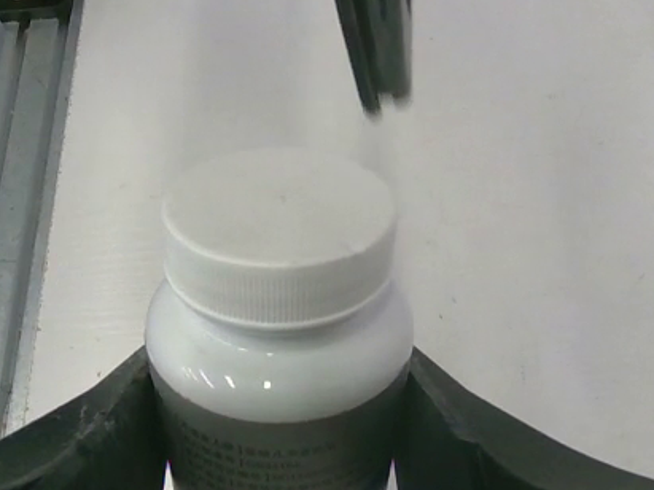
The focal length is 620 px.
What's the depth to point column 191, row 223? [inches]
3.8

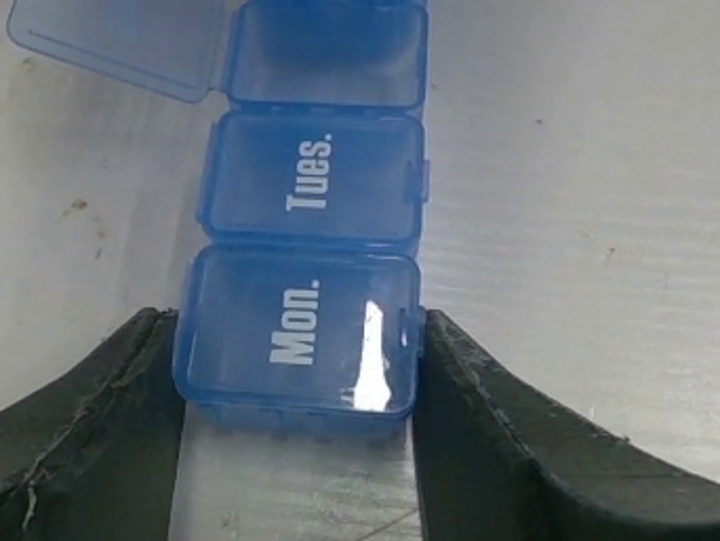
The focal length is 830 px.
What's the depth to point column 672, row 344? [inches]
6.2

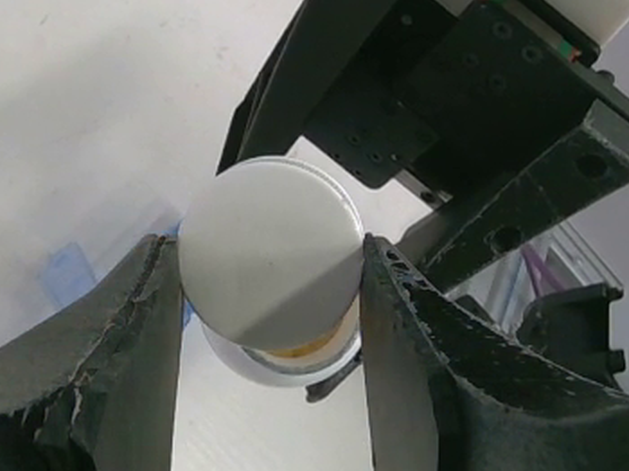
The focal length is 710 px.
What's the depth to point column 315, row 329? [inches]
5.7

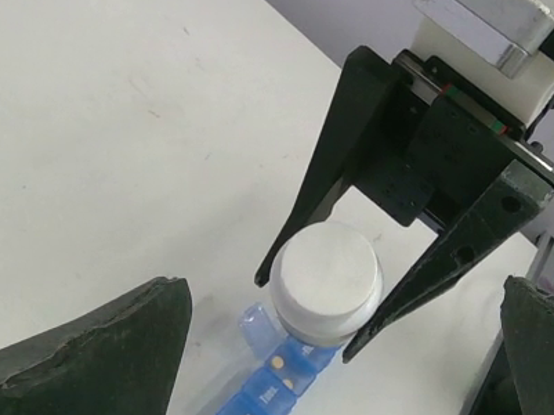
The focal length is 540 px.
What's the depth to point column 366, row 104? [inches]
8.8

